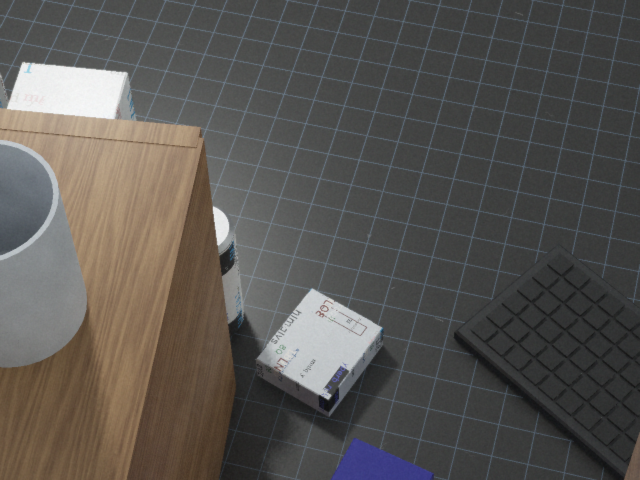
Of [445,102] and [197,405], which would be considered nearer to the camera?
[197,405]

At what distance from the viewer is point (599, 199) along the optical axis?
1370 millimetres

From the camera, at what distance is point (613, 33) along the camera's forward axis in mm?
1483

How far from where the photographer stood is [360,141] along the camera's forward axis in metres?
1.412

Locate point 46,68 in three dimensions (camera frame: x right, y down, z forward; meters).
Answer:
(-0.224, -0.140, 1.251)

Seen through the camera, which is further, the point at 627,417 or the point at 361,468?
the point at 627,417

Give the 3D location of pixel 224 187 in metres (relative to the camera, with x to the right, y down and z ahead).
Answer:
(-0.087, -0.048, 1.385)

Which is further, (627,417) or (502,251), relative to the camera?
(502,251)

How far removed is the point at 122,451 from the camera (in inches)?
34.10

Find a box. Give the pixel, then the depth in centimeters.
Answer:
(320, 352), 125.2 centimeters

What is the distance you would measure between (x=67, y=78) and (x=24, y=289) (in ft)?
1.431

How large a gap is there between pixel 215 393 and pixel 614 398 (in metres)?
0.329

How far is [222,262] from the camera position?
3.931ft

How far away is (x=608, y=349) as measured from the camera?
126.2cm

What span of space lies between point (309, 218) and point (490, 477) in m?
0.294

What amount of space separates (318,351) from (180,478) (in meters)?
0.246

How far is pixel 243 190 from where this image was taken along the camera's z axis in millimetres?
1383

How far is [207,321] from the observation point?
3.555ft
